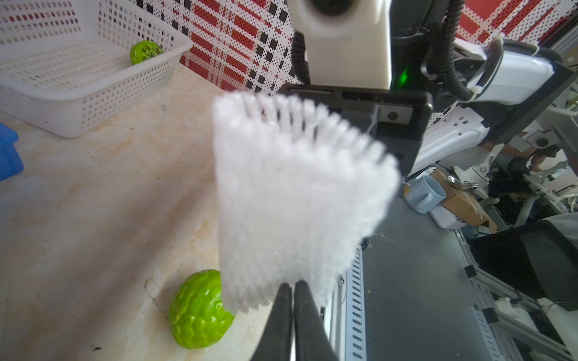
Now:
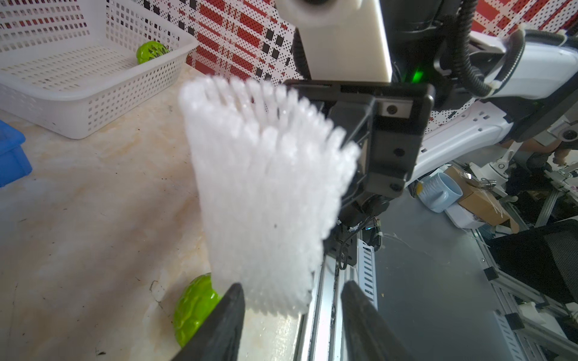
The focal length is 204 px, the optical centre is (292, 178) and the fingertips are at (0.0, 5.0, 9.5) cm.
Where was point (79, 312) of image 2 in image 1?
[74, 309]
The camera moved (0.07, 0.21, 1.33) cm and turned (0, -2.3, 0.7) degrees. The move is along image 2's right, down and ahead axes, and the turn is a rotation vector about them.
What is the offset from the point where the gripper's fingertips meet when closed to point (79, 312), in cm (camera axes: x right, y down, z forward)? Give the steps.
Match in image 1: (74, 309)
Lens distortion: small
Corrected for the turn = (74, 309) rotated by (0, 2.3, -0.7) degrees = (92, 306)
Shift in x = 92 - 79 = 13 px
Pixels from centre = 92 - 292 = -200 px
Depth = (focal length * move right - pixels from centre * move ahead) / shift = (204 * 0.07 - (-200) * 1.33) / 13 = (14.28 - (-266)) / 13 = 280.28 / 13 = 21.6 cm
Right of the camera ~ -22.6 cm
Down from the camera ~ 13.5 cm
Offset = (right, down, depth) - fingertips = (-22.6, 13.5, 21.6) - (0.0, 5.0, 9.5) = (-22.6, 8.5, 12.1) cm
Would closing now pinch that exact spot? no
